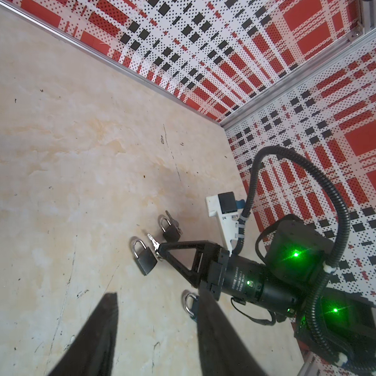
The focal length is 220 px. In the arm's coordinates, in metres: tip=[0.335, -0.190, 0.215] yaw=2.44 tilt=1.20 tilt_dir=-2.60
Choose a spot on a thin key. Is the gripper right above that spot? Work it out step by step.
Thin key: pixel (153, 241)
Spot straight below the gripper: (26, 331)
Error right in the image: about 0.164 m
Error up in the image: about 0.127 m
Image right, in the arm's axes = (cos(yaw), sin(yaw)) = (cos(2.44), sin(2.44)) = (-0.764, 0.645)
Image up, in the arm's axes = (-sin(yaw), cos(yaw)) = (-0.645, -0.764)
Move = error right * image right + error up * image up = 0.164 * (-0.764, 0.645) + 0.127 * (-0.645, -0.764) = (-0.207, 0.009) m
Target = tip + move = (0.335, -0.190) + (-0.207, 0.009) = (0.128, -0.181) m
Distance to move = sqrt((-0.207)^2 + 0.009^2) = 0.207 m
Lined up (within 0.02 m)? 0.207 >= 0.02, so no
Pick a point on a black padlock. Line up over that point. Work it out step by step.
Black padlock: pixel (146, 261)
Spot straight below the gripper: (26, 331)
Error right in the image: about 0.143 m
Error up in the image: about 0.089 m
Image right, in the arm's axes = (cos(yaw), sin(yaw)) = (cos(2.44), sin(2.44)) = (-0.764, 0.645)
Image up, in the arm's axes = (-sin(yaw), cos(yaw)) = (-0.645, -0.764)
Move = error right * image right + error up * image up = 0.143 * (-0.764, 0.645) + 0.089 * (-0.645, -0.764) = (-0.167, 0.024) m
Target = tip + move = (0.335, -0.190) + (-0.167, 0.024) = (0.168, -0.166) m
Distance to move = sqrt((-0.167)^2 + 0.024^2) = 0.169 m
Lined up already (within 0.02 m)? 0.169 >= 0.02, so no
